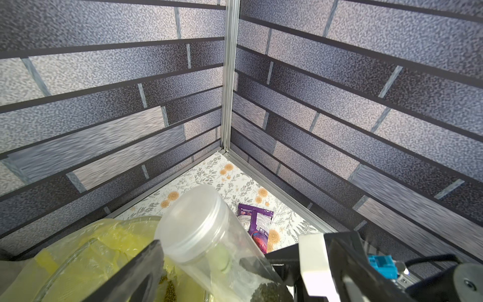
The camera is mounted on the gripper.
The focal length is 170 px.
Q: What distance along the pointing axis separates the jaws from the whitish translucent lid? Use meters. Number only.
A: 0.020
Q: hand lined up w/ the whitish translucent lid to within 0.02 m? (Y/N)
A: N.
